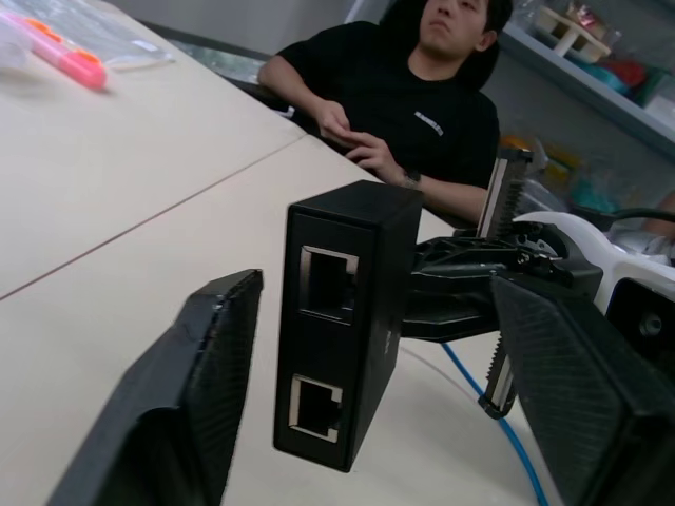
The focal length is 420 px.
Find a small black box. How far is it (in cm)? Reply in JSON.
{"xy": [352, 234], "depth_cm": 8.6}
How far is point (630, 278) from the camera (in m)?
0.14
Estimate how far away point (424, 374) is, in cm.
32.5
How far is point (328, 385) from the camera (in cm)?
9.5
